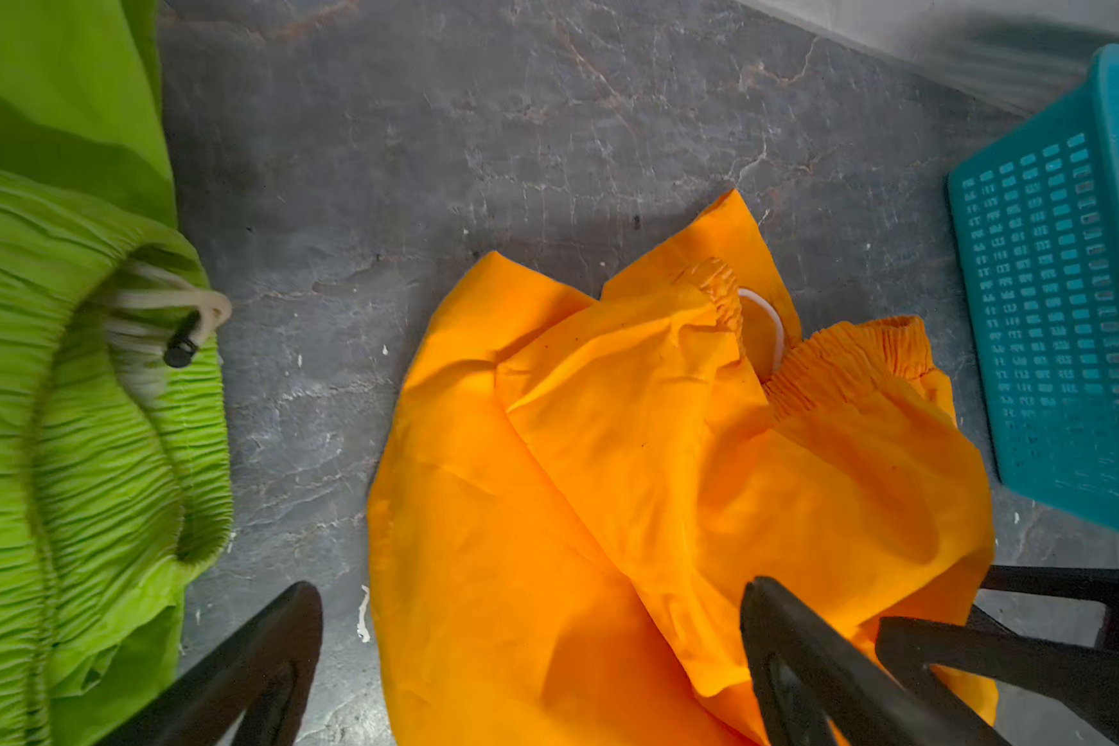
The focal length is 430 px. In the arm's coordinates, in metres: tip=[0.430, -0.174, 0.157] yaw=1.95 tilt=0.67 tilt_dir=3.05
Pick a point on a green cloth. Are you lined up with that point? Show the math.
Green cloth: at (73, 486)
Spot straight below the gripper: (449, 523)
Error right in the picture ≈ -0.127 m
Error up in the picture ≈ 0.021 m
Picture right, in the arm's axes = (cos(yaw), sin(yaw)) = (cos(1.95), sin(1.95)) = (-0.370, 0.929)
Picture up, in the arm's axes = (-sin(yaw), cos(yaw)) = (-0.929, -0.370)
Move = error right × picture right + error up × picture up = -0.127 × (-0.370, 0.929) + 0.021 × (-0.929, -0.370) = (0.027, -0.126) m
Goal = tip + move = (0.430, -0.174) + (0.027, -0.126) = (0.457, -0.300) m
Length of the move = √(0.027² + (-0.126)²) = 0.129 m
Lined up (within 0.02 m)? 0.129 ≥ 0.02, so no
